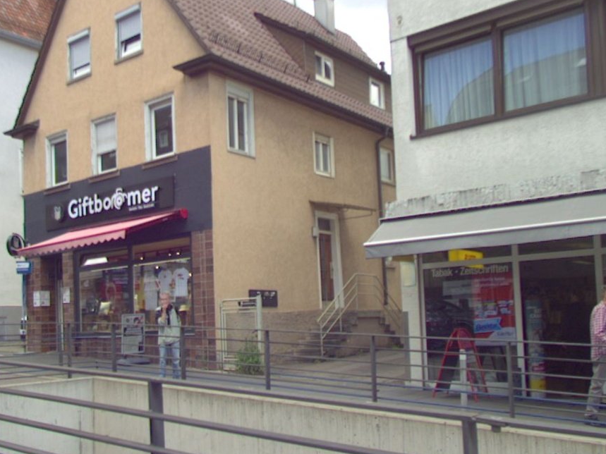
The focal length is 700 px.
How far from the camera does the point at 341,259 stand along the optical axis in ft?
64.5

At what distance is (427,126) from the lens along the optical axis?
1330cm

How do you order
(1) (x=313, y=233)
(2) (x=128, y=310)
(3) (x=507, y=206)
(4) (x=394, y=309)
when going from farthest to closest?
(4) (x=394, y=309) → (1) (x=313, y=233) → (2) (x=128, y=310) → (3) (x=507, y=206)

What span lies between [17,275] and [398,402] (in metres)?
12.3

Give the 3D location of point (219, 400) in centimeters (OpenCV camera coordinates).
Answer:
(-135, 270, 1111)

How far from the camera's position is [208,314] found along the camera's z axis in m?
15.2

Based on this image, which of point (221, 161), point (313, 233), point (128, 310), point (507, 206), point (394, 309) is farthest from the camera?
point (394, 309)

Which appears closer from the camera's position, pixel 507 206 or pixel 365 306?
pixel 507 206

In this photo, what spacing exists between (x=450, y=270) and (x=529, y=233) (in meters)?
2.65

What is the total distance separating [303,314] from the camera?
58.6 ft

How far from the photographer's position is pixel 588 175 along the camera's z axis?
10.4 meters

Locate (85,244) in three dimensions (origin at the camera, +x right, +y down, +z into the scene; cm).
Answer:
(-477, 35, 1497)

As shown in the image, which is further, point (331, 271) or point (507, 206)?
point (331, 271)

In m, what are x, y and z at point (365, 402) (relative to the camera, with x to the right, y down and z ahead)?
(0.95, 2.63, 10.97)

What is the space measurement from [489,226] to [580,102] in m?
2.62

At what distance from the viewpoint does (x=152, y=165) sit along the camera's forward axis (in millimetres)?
16604

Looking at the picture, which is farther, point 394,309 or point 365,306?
point 394,309

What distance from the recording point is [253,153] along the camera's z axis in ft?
55.4

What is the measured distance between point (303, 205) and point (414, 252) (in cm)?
779

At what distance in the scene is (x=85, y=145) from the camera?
59.3 feet

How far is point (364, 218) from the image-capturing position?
69.0ft

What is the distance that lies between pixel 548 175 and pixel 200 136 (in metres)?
7.43

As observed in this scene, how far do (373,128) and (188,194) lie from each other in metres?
7.61
